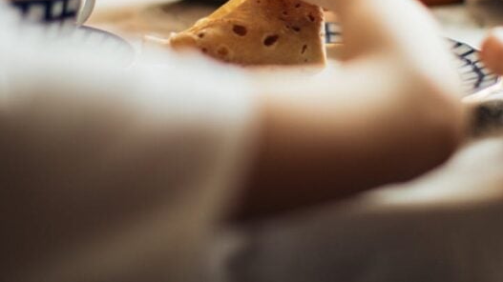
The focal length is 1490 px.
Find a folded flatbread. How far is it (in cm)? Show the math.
Location: (260, 27)
Edge pixels: (172, 36), (323, 25)
Apparent size = √((323 - 172)² + (36 - 25)²) = 151 px
Real size ≈ 9.7 cm
Depth = focal length · real size / apparent size = 1490 · 9.7 / 151 = 95.7 cm
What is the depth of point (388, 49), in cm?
82.9
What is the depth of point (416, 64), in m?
0.819
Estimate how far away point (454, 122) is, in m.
0.811
